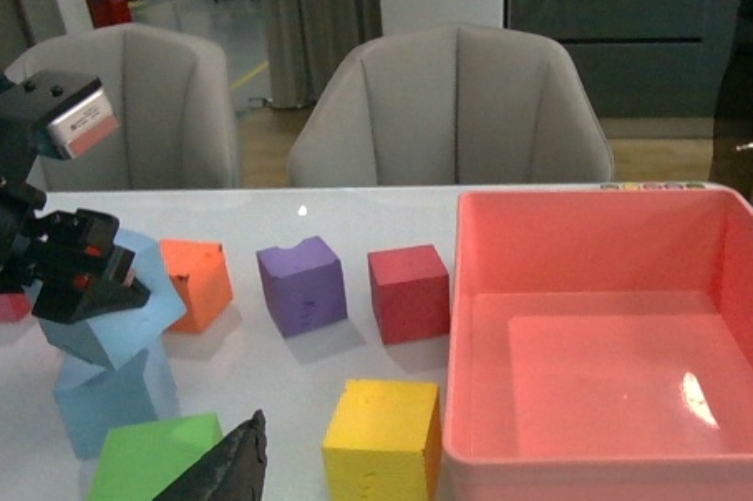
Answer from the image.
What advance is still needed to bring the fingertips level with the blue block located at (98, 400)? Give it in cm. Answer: around 25.9 cm
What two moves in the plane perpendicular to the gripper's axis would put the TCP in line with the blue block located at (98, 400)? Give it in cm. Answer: 24.7 cm to the left, 21.7 cm down
